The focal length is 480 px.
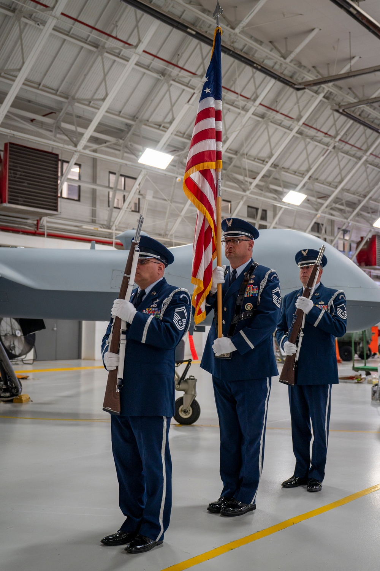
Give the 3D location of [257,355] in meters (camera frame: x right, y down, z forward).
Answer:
(0.47, 0.49, 3.36)

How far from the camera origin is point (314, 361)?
3.97 meters

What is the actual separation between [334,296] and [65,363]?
13.2m

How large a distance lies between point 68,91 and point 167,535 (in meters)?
12.4

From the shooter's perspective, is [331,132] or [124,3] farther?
[331,132]

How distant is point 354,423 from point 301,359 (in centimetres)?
364

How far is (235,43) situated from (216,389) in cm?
1264

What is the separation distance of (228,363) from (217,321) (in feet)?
0.99

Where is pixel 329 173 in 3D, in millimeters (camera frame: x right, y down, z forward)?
(5961, -4785, 20531)

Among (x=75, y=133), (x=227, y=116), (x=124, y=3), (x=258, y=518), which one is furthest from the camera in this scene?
(x=227, y=116)

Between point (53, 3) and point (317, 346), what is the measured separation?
33.7 feet

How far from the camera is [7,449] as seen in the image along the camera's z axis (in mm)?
5160

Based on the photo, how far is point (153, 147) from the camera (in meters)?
16.1

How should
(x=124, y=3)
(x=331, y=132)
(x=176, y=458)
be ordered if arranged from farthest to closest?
(x=331, y=132)
(x=124, y=3)
(x=176, y=458)

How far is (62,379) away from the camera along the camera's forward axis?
11734 millimetres

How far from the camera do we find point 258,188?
19.2 meters

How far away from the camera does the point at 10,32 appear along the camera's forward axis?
10.7 m

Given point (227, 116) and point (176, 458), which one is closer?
point (176, 458)

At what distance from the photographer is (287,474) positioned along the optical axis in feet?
14.3

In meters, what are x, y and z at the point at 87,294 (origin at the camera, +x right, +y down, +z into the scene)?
(-1.51, 0.13, 7.11)

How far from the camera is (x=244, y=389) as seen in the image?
3.31 metres

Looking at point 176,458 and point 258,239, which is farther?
point 258,239

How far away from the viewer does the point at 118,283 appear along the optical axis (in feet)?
22.6
